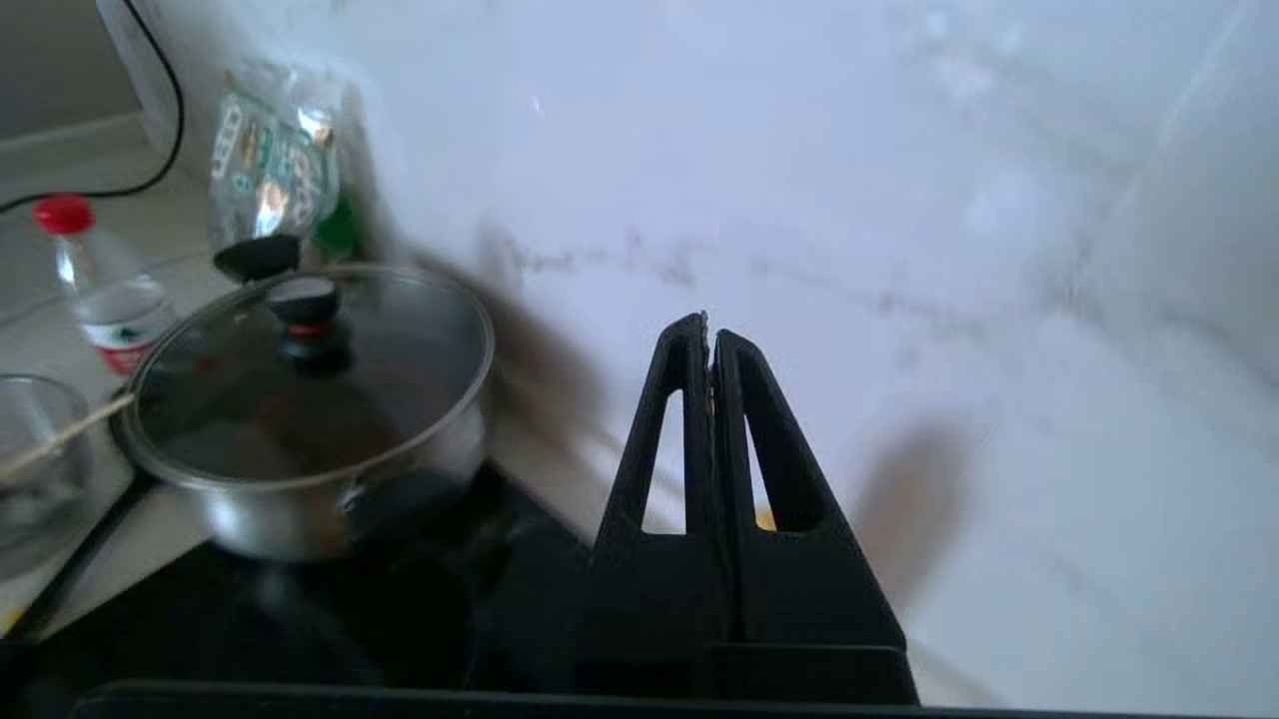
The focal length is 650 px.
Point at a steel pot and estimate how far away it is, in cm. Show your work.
Location: (308, 412)
Endpoints: (169, 481), (491, 325)
Apparent size = sqrt((491 - 169)**2 + (481 - 325)**2) = 358 px
Actual size ~ 23.7 cm
Depth = focal length * actual size / apparent size = 650 * 23.7 / 358 = 43.0 cm
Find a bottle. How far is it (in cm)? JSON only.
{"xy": [122, 308], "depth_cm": 54.2}
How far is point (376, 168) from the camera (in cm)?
60.8
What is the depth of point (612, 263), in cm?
46.3
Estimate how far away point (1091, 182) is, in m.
0.254
